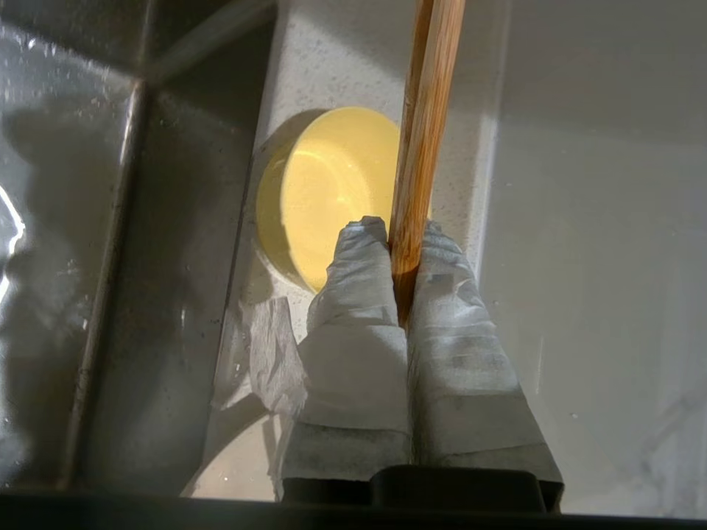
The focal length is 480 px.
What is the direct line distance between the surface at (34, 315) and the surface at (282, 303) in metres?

0.243

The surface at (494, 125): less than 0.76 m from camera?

yes

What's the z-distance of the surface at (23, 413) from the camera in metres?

0.390

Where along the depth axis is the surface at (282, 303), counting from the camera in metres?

0.308

